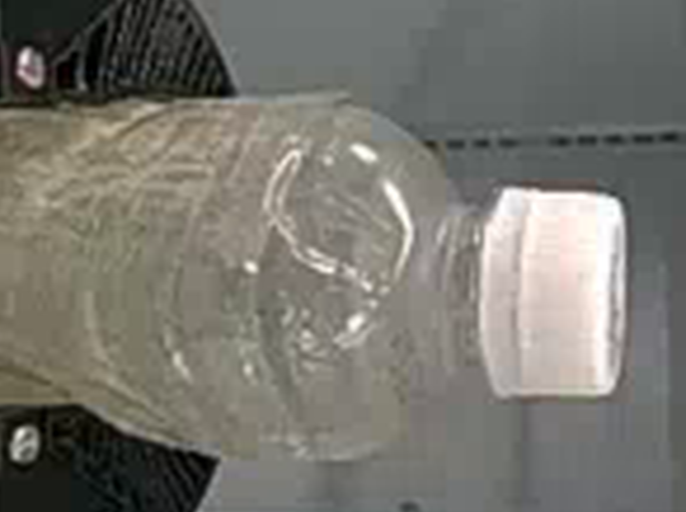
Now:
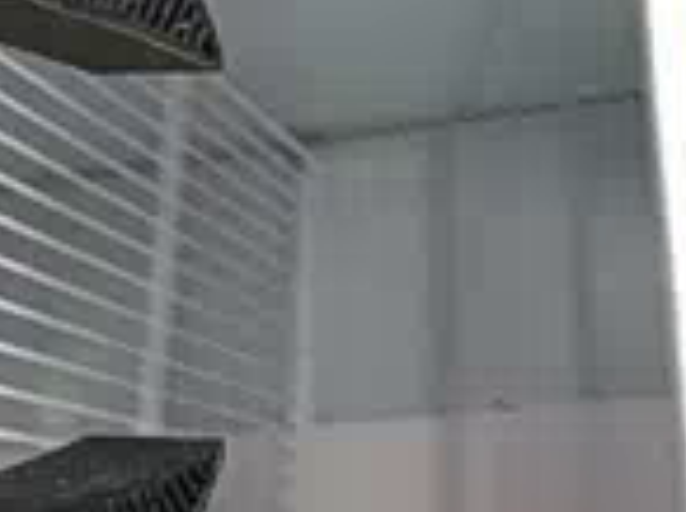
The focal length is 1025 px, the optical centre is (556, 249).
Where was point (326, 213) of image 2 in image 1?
hidden
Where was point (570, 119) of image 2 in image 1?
[536, 163]
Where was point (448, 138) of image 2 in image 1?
hidden
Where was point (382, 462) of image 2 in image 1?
out of view
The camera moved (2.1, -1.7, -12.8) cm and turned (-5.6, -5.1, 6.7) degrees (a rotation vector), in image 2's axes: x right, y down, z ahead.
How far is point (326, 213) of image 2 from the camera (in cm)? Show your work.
In image 1: hidden, so can't triangulate
Estimated depth ≈ 70.2 cm
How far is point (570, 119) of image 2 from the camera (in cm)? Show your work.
In image 1: (536, 163)
Lens distortion: small
With the camera's turn undone = (536, 163) rotated by (5.6, 5.1, -6.7) degrees = (612, 58)
Parallax in y = 58 − 119 = -61 px
Pixels from centre = 58 − 249 = -191 px
Depth = (focal length × move down − pixels from centre × move ahead) ÷ parallax = (1025 × (-1.7) − (-191) × (-12.8)) ÷ (-61) = (-1742.5 − 2444.8) ÷ (-61) = -4187.3 ÷ (-61) = 68.6 cm
